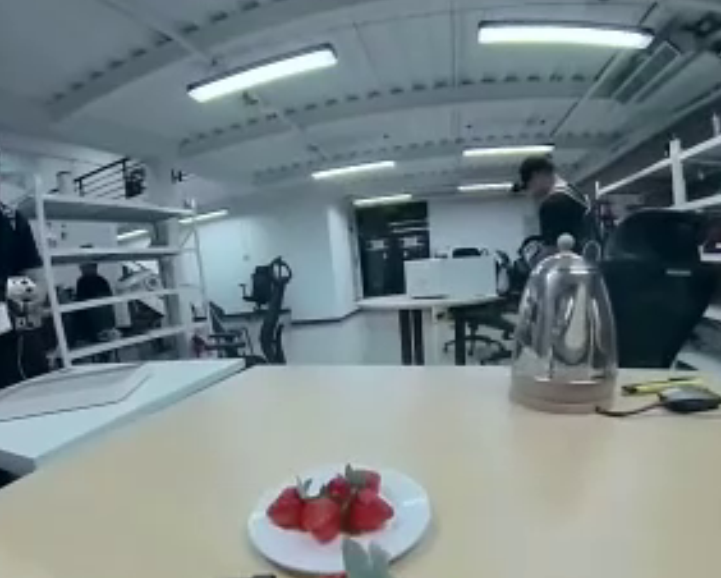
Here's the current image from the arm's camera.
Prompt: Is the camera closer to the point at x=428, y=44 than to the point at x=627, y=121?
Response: Yes.

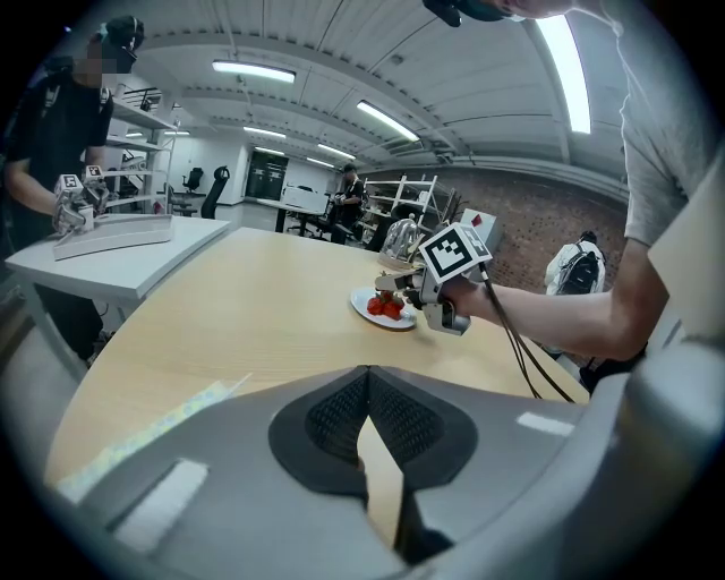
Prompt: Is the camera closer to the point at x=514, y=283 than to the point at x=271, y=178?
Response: Yes.

